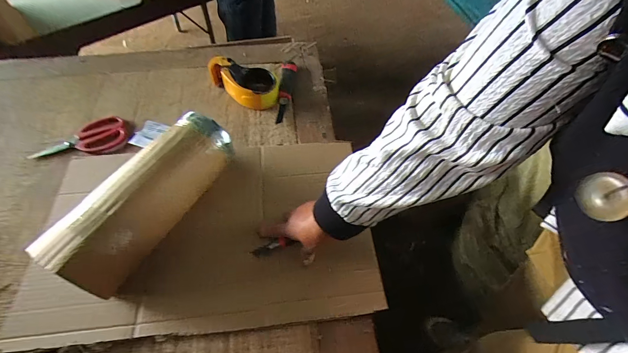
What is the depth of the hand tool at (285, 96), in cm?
75.4
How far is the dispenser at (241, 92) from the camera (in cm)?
73.6
